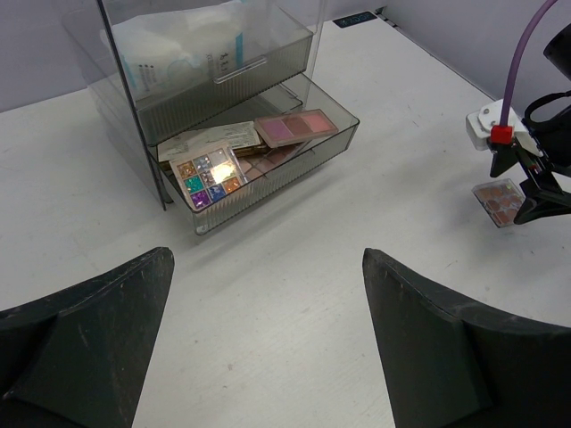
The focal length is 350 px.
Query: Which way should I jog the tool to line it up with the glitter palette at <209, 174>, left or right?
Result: Left
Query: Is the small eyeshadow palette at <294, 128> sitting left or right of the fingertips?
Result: Right
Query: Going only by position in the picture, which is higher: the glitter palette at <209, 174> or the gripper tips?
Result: The glitter palette at <209, 174>
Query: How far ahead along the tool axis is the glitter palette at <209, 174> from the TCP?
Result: 20.7 cm
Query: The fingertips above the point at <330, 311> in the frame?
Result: Yes
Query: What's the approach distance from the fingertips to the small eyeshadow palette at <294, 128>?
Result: 28.4 cm
